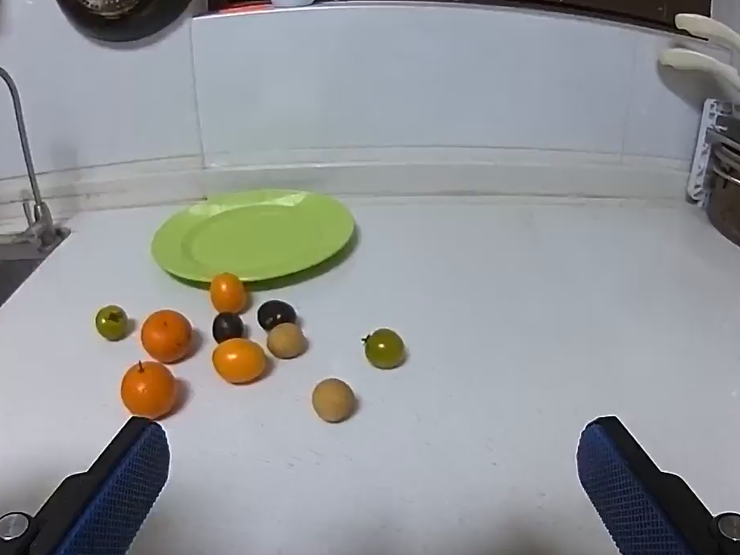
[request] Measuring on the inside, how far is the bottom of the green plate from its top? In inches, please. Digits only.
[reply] 0.6
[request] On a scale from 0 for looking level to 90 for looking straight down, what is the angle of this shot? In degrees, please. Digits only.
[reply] 31
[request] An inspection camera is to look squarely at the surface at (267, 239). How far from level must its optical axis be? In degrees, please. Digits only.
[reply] 89
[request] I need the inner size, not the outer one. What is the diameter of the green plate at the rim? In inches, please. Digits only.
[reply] 7.4
